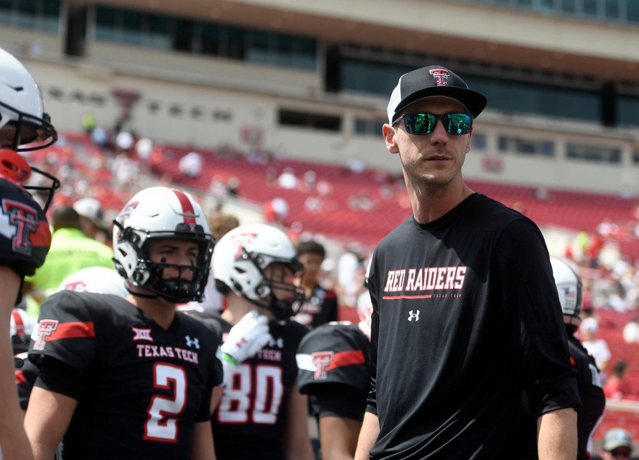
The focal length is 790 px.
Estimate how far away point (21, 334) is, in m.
3.965
